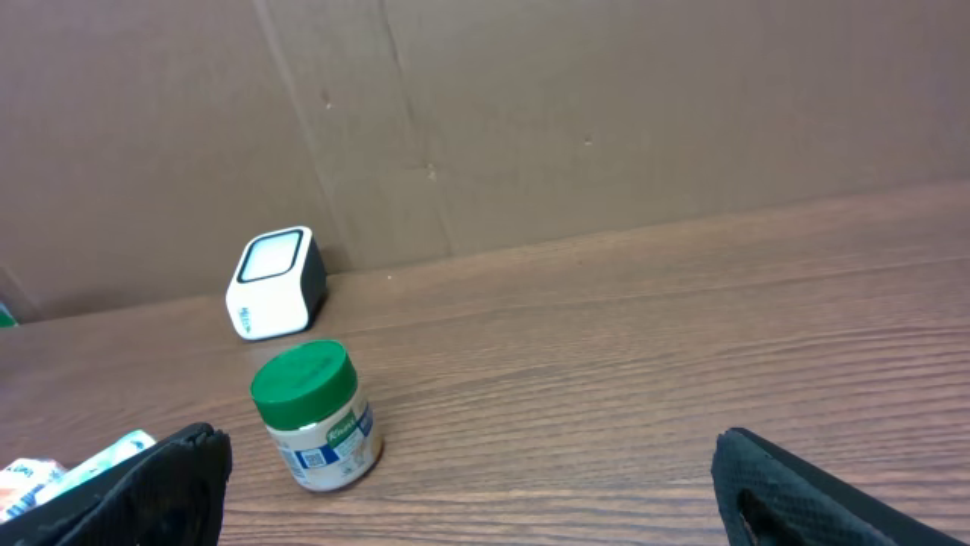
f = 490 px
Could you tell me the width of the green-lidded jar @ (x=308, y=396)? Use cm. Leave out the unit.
6.2
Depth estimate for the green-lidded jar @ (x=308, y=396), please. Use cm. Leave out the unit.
30.3
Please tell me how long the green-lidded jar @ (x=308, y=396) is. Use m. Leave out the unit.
0.100
